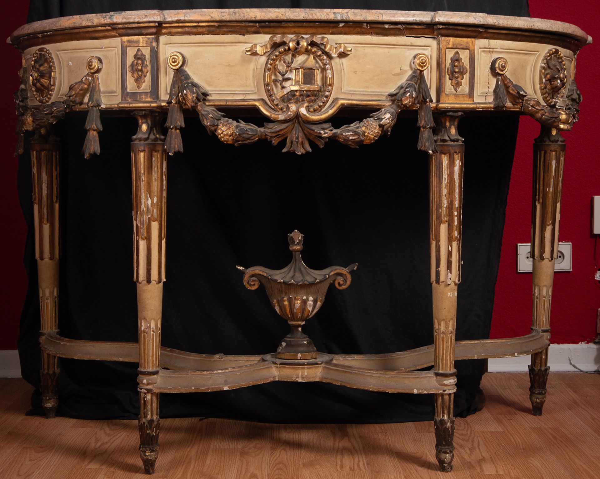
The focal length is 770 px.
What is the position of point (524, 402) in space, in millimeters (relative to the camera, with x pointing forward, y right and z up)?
(2242, 658, -478)

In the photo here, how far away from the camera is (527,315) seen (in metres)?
2.53

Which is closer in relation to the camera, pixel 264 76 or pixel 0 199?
pixel 264 76

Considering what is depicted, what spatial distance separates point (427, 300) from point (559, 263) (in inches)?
21.1

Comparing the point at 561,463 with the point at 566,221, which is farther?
the point at 566,221

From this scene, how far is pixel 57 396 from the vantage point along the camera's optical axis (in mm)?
2127

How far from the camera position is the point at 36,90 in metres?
1.74

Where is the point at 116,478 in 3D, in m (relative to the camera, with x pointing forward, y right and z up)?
(1.70, -0.41, -0.53)

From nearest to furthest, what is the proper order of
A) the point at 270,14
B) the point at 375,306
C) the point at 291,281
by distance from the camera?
the point at 270,14 < the point at 291,281 < the point at 375,306

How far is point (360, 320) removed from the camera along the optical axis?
227 centimetres

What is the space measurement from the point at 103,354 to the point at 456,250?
3.11 ft

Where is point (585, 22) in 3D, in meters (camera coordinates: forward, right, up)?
(2.43, 0.91, 0.69)

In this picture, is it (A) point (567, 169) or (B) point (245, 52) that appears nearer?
(B) point (245, 52)

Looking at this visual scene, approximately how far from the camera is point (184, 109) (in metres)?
1.59

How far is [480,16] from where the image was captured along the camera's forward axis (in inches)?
62.4

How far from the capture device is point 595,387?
2.36m

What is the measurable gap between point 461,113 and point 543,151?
0.53 metres

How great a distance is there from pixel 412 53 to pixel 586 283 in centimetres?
129

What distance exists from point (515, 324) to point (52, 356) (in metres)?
1.46

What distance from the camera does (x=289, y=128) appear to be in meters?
1.57

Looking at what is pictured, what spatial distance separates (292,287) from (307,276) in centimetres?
4

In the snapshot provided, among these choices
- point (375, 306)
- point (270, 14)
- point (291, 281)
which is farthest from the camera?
point (375, 306)

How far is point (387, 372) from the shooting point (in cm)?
177
